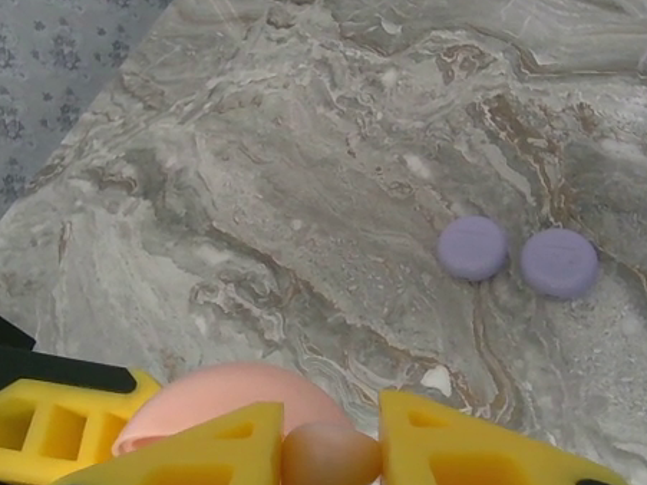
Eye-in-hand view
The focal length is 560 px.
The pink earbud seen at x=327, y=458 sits 0.088m from the camera.
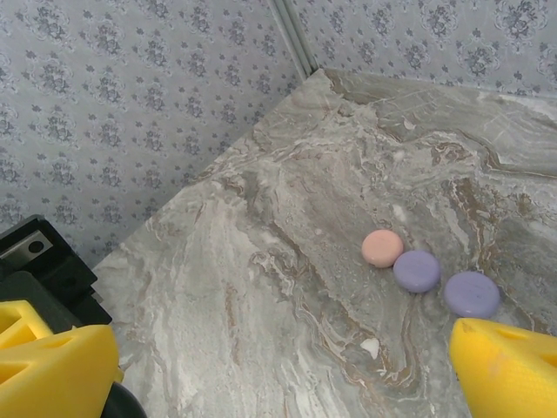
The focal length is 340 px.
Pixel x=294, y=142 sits 0.664m from the camera.
